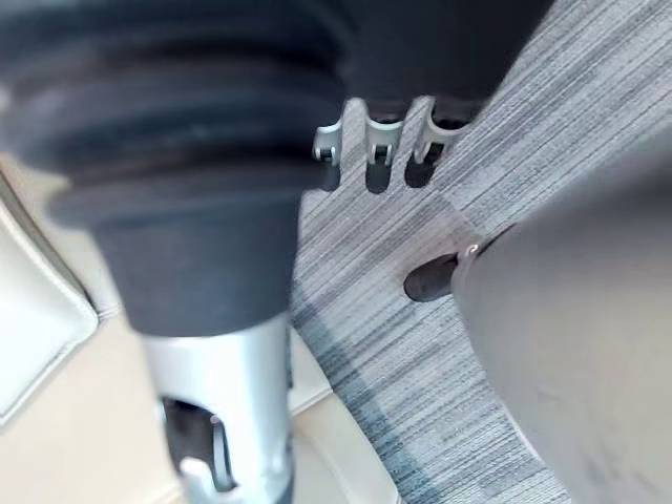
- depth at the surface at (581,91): 0.497 m
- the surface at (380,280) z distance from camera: 0.596 m
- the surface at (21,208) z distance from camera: 0.306 m
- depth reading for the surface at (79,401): 0.325 m
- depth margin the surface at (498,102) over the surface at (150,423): 0.239 m
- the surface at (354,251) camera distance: 0.620 m
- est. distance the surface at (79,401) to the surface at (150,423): 0.092 m
